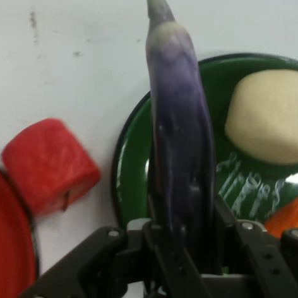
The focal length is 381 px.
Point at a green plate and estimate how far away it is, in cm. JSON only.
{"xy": [132, 178], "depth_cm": 30.8}
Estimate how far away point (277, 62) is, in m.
0.320
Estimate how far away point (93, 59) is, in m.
0.372
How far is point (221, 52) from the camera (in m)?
0.366
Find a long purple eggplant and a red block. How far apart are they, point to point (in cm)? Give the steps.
Long purple eggplant: pixel (180, 121), depth ~ 15.7 cm
Red block: pixel (50, 166), depth ~ 27.8 cm
Gap across the image ~ 8.0 cm
Depth gap = 27.8 - 15.7 = 12.1 cm
Distance = sqrt(gap across the image**2 + depth gap**2) = sqrt(8.0**2 + 12.1**2) = 14.5 cm
